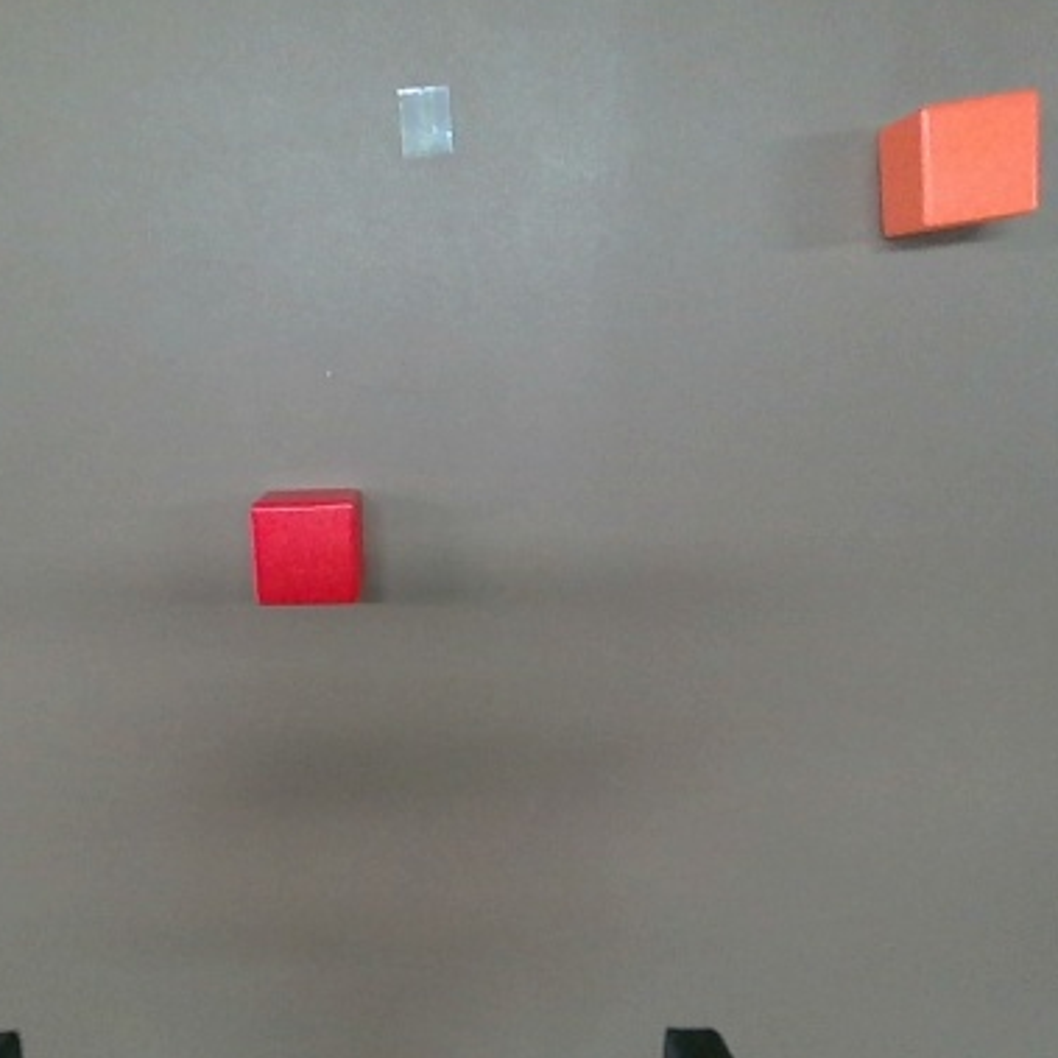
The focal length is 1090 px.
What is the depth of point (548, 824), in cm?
60.0
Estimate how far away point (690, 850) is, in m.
0.601
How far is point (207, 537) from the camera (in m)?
0.562
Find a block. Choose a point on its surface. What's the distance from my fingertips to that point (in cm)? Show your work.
Where the fingertips would meet: at (345, 1054), depth ≈ 16.4 cm
Block: at (958, 160), depth ≈ 46.5 cm
Ahead = object depth − fingertip depth = 46.5 − 16.4 = 30.1 cm
Right of the fingertips ≈ 24.7 cm
Down from the fingertips ≈ -27.3 cm
Total distance = √(ahead² + right² + down²) = √(30.1² + 24.7² + (-27.3)²) = 47.6 cm
